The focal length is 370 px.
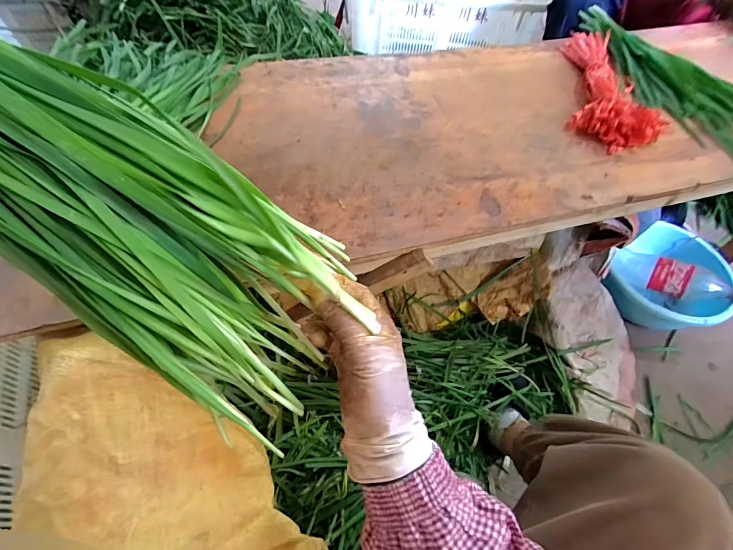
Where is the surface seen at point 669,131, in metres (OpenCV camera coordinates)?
(0.449, -0.212, 0.541)

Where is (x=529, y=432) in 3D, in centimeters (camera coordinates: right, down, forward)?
(25.1, 24.3, 56.4)

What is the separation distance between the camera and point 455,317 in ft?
2.616

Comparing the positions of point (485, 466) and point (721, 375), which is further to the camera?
point (721, 375)

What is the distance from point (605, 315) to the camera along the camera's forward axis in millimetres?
800

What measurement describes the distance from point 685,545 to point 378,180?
0.466m

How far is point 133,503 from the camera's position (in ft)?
0.985

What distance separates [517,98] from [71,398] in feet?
2.363

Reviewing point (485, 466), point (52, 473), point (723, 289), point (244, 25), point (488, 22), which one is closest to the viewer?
point (52, 473)

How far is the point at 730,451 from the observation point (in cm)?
71.2

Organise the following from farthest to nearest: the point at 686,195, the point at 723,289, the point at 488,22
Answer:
the point at 488,22 → the point at 723,289 → the point at 686,195

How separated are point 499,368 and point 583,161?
420mm

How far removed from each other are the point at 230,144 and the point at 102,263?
1.186 ft

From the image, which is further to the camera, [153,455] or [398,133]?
[398,133]

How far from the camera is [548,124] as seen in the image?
574 mm

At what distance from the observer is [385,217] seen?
45.5cm

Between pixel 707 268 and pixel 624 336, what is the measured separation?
0.766 feet

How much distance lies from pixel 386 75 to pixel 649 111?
0.405 metres

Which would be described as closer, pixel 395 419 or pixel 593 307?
pixel 395 419

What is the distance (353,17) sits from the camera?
113.6 centimetres

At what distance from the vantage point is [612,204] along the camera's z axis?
49.0 centimetres

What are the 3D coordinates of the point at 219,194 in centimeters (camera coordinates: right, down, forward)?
(-8.7, -4.8, 21.6)

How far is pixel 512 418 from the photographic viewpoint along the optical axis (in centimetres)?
66.1
